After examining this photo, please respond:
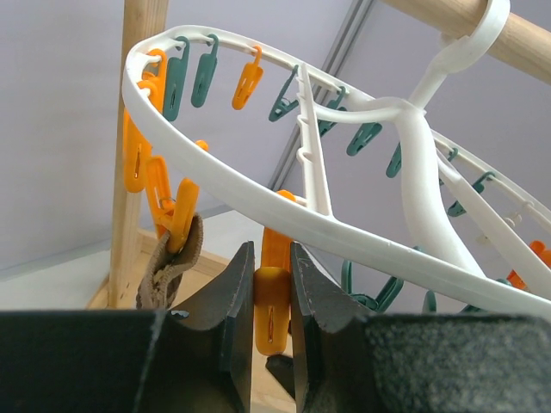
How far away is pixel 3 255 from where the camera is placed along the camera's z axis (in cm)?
52.4

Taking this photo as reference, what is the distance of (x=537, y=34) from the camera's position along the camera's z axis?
241mm

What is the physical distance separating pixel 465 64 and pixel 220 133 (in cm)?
50.1

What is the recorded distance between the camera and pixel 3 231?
1.637ft

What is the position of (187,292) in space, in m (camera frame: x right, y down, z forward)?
(-0.169, 0.150, 0.630)

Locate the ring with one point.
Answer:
(344, 237)

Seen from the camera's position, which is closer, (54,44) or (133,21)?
(133,21)

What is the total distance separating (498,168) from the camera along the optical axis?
56.9cm

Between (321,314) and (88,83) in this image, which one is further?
(88,83)

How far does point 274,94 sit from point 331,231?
2.035 feet

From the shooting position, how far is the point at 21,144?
0.44 metres

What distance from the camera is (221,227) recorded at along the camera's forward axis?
2.596ft

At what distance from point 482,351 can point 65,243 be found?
2.257 feet

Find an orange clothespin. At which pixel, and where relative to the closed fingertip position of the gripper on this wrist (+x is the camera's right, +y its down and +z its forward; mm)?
(272,301), offset (0, 20, -11)

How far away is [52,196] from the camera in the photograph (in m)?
0.52

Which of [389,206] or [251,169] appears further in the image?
[251,169]

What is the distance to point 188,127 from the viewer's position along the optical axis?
0.61m

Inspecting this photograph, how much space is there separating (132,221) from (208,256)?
8.62 inches

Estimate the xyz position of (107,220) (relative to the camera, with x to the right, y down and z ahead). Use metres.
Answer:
(-0.317, 0.016, 0.624)
